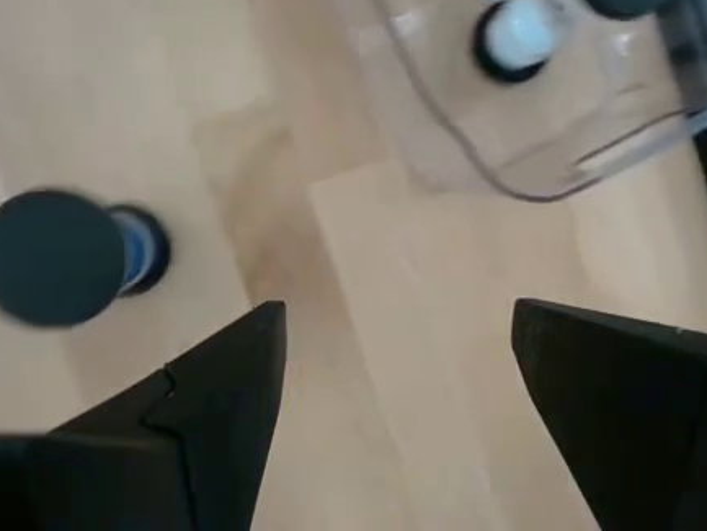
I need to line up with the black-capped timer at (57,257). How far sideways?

Left 0.108m

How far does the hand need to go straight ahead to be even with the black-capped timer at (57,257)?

About 0.061m

